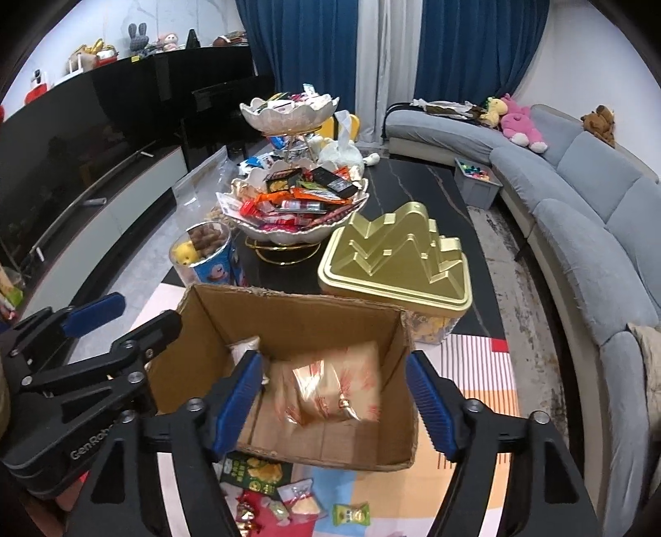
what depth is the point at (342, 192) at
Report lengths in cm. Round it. 43 centimetres
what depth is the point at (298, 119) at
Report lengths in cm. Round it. 37 centimetres
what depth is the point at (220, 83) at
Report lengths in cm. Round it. 117 centimetres
